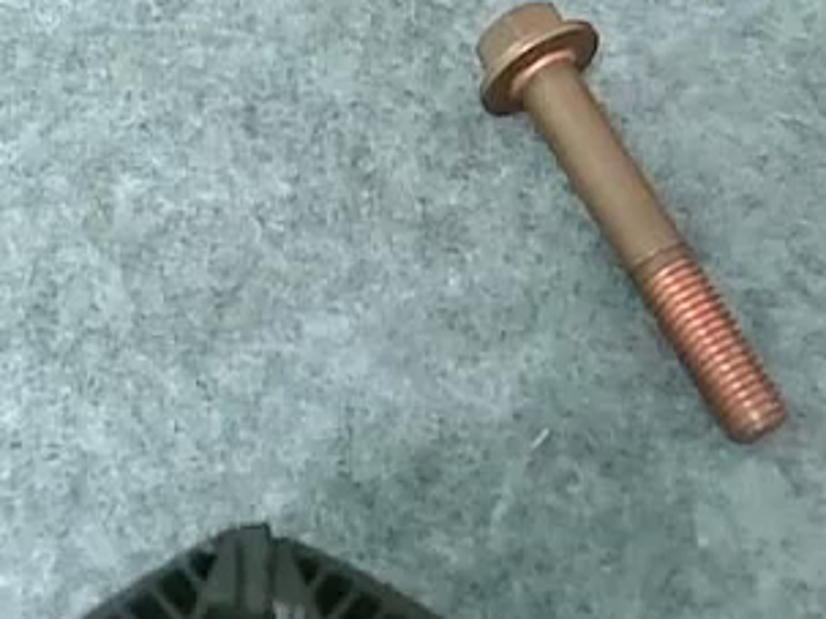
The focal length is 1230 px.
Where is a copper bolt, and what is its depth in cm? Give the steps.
Pixel: (532, 53)
Edge pixels: (510, 11), (719, 424)
Span in the image = sqrt((719 - 510)**2 + (424 - 11)**2) = 463 px
True span ~ 7.2 cm
Distance = focal length * true span / span in the image = 1230 * 7.2 / 463 = 19.1 cm
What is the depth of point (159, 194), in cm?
19.8
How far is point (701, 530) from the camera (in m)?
0.175
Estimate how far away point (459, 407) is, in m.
0.183
